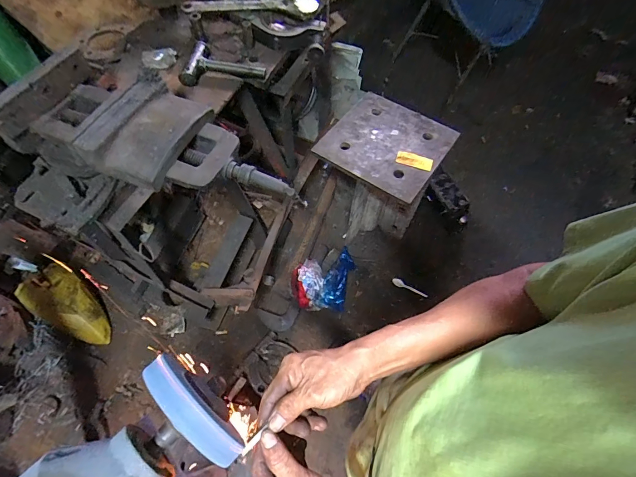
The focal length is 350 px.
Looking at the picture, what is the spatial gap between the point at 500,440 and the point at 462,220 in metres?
1.297

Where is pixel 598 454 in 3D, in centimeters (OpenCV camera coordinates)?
(15.2, 11.7, 18.8)

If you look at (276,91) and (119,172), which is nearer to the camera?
(119,172)

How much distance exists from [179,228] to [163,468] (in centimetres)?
124.2

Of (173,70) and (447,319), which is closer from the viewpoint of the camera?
(447,319)

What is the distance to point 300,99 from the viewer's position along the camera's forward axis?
5.622 feet

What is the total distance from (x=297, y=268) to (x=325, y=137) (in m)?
0.526

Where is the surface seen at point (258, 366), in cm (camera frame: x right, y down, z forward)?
(-21.4, 45.9, 124.1)

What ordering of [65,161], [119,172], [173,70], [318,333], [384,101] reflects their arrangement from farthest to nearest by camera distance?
[318,333] > [384,101] > [173,70] > [65,161] > [119,172]

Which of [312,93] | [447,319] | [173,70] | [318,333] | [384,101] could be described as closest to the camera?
[447,319]

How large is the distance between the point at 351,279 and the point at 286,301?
0.282m

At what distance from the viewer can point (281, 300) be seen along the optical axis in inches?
52.90

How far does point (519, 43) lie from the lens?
6.086 feet

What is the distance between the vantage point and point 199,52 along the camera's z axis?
40.32 inches

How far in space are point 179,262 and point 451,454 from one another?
1.335 meters

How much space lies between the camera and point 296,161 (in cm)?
165.6

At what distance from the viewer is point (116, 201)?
88.0 cm

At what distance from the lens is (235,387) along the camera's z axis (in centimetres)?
120.6

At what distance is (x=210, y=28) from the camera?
3.614 ft

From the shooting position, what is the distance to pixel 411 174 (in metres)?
1.071

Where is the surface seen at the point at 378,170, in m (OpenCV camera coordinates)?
(0.188, -0.212, 1.082)

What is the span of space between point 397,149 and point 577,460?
3.356 feet

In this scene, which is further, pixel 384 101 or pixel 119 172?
pixel 384 101
